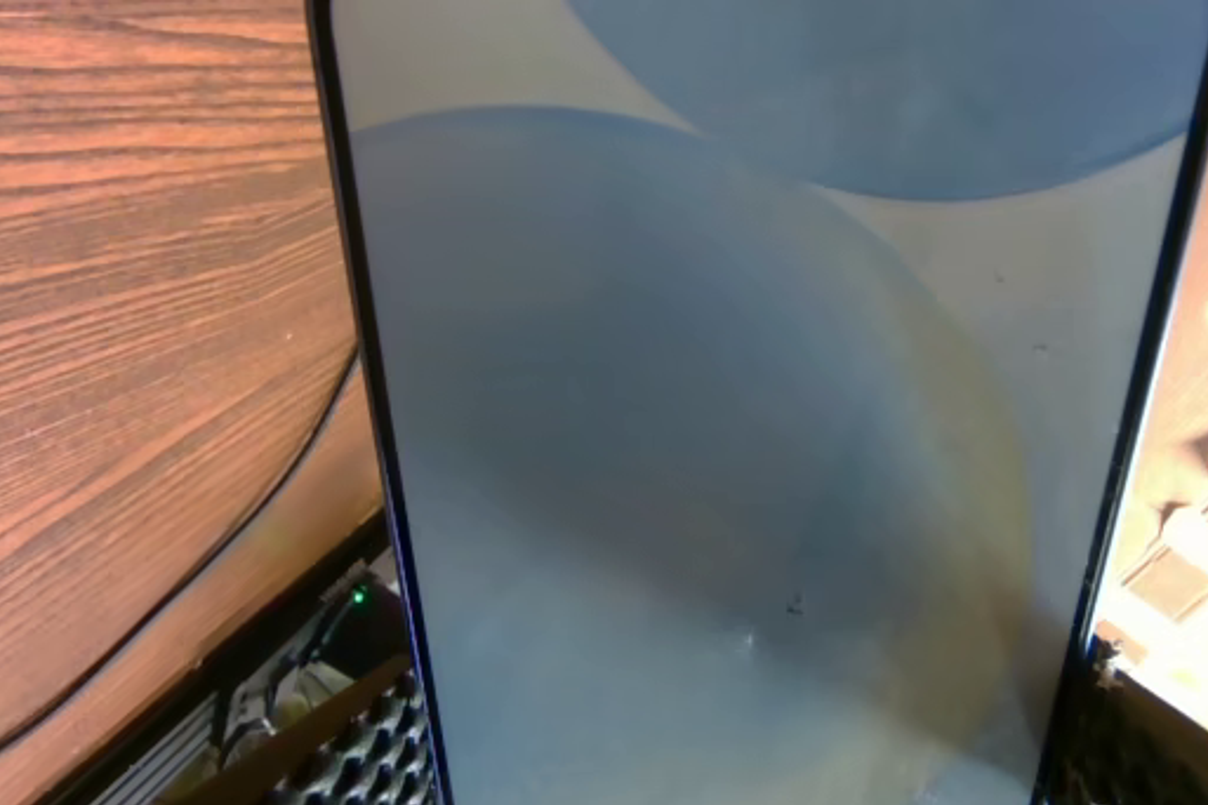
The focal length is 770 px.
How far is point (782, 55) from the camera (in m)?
0.06
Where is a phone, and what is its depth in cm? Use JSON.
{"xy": [766, 236], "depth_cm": 6.7}
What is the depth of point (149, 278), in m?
0.25
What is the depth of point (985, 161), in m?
0.06
